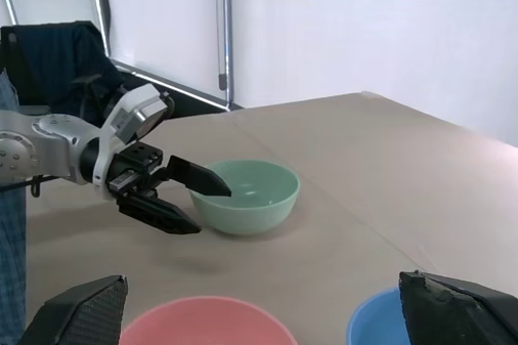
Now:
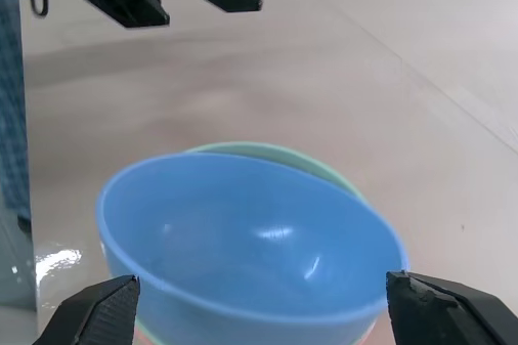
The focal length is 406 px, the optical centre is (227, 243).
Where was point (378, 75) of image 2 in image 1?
[311, 216]
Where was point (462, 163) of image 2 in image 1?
[376, 284]
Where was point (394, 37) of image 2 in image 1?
[324, 186]
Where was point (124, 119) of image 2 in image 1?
[106, 259]
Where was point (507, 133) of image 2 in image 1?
[411, 258]
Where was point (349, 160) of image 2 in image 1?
[286, 286]
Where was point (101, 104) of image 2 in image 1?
[88, 248]
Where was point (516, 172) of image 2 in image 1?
hidden
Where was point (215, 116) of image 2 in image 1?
[180, 254]
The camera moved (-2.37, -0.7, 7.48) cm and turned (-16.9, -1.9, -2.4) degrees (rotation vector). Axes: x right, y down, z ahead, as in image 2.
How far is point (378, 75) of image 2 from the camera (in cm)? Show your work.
Match in image 1: (311, 216)
Lens distortion: small
Corrected for the turn = (311, 216) rotated by (16.9, 1.9, 2.4) degrees = (335, 93)
Disparity in x = 335 - 378 = -43 px
Pixels from centre = 335 - 227 = 108 px
Depth = (focal length * move right - pixels from centre * move ahead) / disparity = (406 * (-2.37) - 108 * 7.48) / (-43) = (-962.22 - 807.84) / (-43) = -1770.06 / (-43) = 41.2 cm
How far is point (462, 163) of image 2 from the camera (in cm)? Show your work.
Match in image 1: (376, 284)
Lens distortion: small
Corrected for the turn = (376, 284) rotated by (16.9, 1.9, 2.4) degrees = (394, 170)
Disparity in x = 394 - 462 = -68 px
Pixels from centre = 394 - 227 = 167 px
Depth = (focal length * move right - pixels from centre * move ahead) / disparity = (406 * (-2.37) - 167 * 7.48) / (-68) = (-962.22 - 1249.16) / (-68) = -2211.38 / (-68) = 32.5 cm
